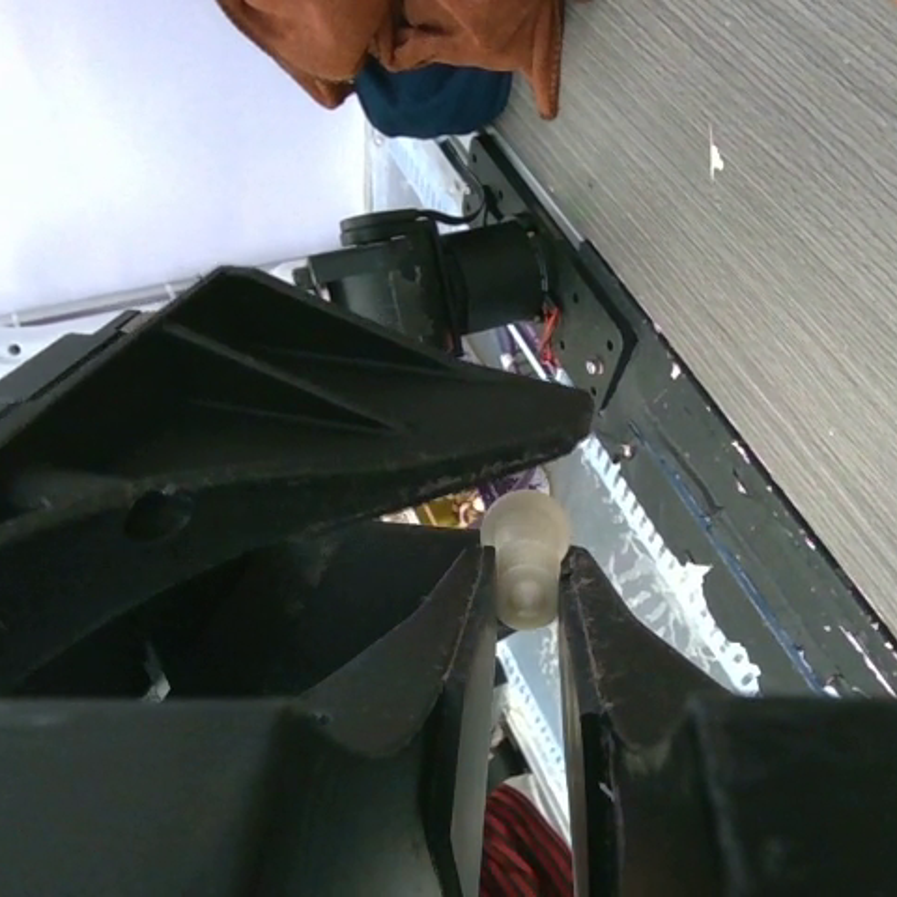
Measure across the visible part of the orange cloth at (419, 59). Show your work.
Real span ≈ 15.5 cm
Endpoints: (275, 59), (559, 59)
Span in the image = 559 - 275 = 284 px
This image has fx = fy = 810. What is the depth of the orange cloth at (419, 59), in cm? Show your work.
Distance from the camera = focal length × real span / span in the image = 810 × 15.5 / 284 = 44.2 cm
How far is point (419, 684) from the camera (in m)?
0.080
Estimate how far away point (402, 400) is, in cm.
15.4
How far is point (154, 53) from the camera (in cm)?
59.4
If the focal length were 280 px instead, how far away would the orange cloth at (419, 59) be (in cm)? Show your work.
Distance from the camera = focal length × real span / span in the image = 280 × 15.5 / 284 = 15.3 cm
